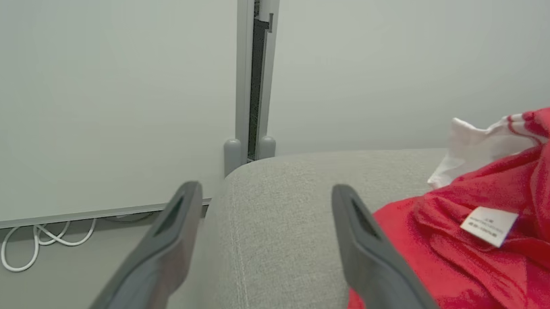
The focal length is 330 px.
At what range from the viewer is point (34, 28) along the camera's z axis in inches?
20.76

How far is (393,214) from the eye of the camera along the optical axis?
273 mm

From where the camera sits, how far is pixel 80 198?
70.5cm

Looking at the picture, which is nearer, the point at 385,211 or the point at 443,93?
the point at 385,211

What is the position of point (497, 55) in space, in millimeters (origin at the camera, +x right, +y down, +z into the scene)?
(516, -230, 774)

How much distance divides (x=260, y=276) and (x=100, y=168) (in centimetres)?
53.0

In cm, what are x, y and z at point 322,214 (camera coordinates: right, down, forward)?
(5.1, 6.5, 35.6)

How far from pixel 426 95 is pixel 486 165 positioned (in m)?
0.600

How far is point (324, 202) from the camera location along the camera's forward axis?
375mm

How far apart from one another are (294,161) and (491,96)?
655mm

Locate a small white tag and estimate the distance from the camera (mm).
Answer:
(489,225), 211 mm

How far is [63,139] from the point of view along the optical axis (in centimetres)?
63.0

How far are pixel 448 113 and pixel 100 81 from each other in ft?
2.597

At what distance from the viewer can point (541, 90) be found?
0.862 m

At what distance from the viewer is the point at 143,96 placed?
0.634 m

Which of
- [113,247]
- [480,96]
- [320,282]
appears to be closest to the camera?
[320,282]

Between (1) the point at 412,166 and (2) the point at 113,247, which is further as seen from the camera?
(2) the point at 113,247

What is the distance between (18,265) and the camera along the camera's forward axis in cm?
67.5

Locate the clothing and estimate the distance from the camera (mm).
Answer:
(548, 272), 191 mm
